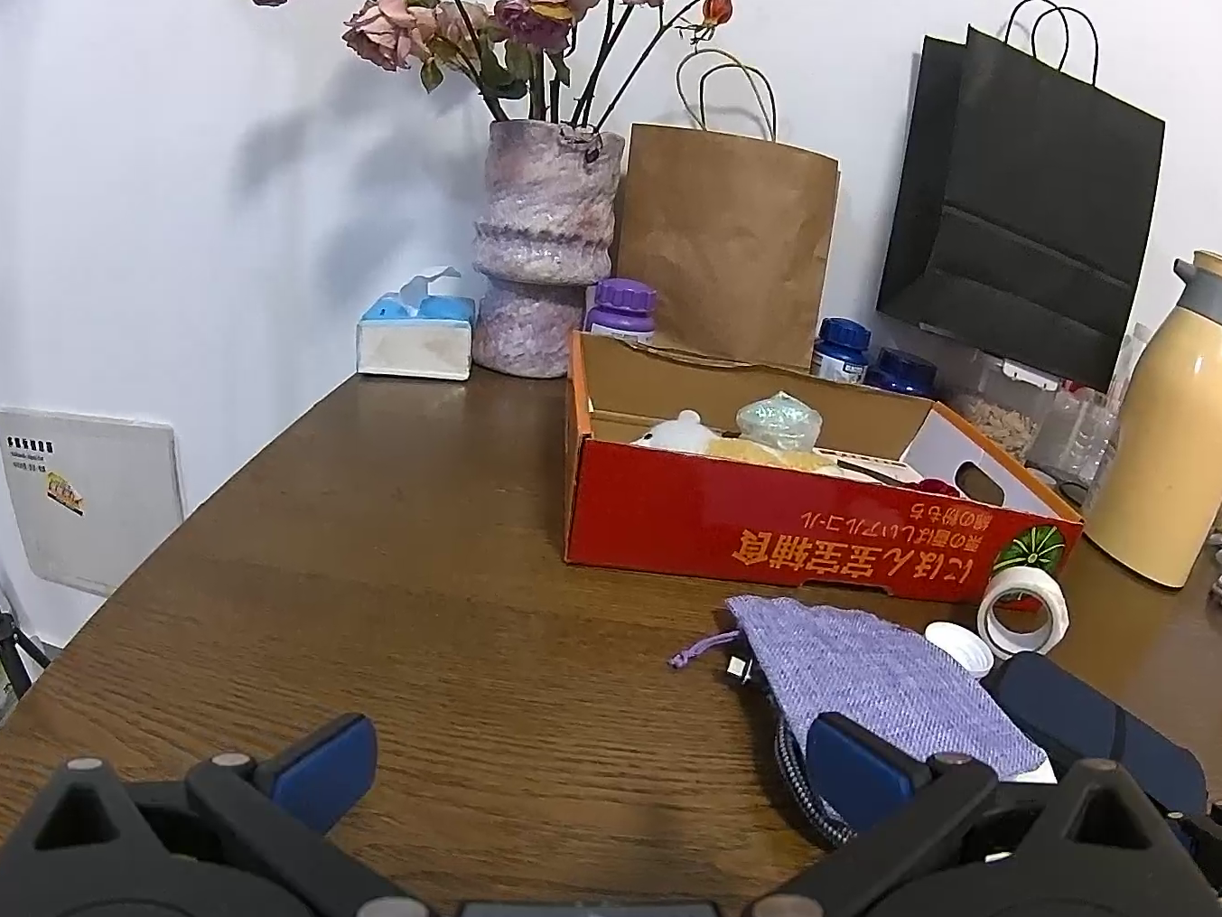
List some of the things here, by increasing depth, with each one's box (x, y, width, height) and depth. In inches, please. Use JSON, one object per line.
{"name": "dark blue case", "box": [984, 652, 224, 164], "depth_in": 9.9}
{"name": "purple drawstring pouch", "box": [726, 595, 321, 185], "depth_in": 10.1}
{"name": "white tape roll", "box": [976, 566, 93, 94], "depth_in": 12.3}
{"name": "red cardboard box", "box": [565, 334, 517, 269], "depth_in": 13.0}
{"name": "black paper bag", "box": [878, 28, 286, 360], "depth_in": 19.4}
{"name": "marbled ceramic vase", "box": [473, 120, 152, 258], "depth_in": 20.9}
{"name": "blue tissue pack", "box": [358, 267, 119, 113], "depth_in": 21.7}
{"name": "purple bottle", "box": [585, 277, 73, 66], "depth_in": 22.3}
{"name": "brown paper bag", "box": [614, 124, 225, 246], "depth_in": 22.5}

